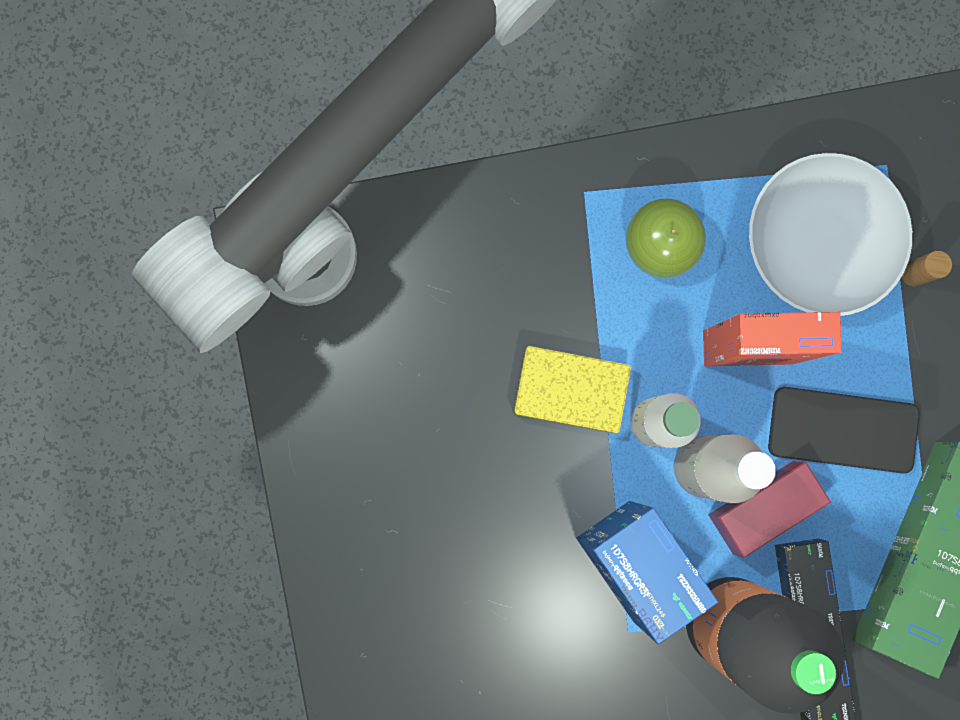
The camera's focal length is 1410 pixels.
> Does the bottle near x=665, y=421 lie beyond 2 m of the camera? Write 1 for yes and 0 for no.
0
> Which is closest to the camera between the spot at pixel x=862, y=431 and the spot at pixel x=786, y=92? Answer in a sentence.
The spot at pixel x=862, y=431 is closest.
> camera to the box near x=647, y=570 distance pls
In m, please. Tell me briefly.
About 1.21 m from the camera.
> If you measured straight from the box near x=647, y=570 to the bottle near x=665, y=421 with a ruler, what would you get? In m, please. Tell me briefly.
Around 0.13 m, point to point.
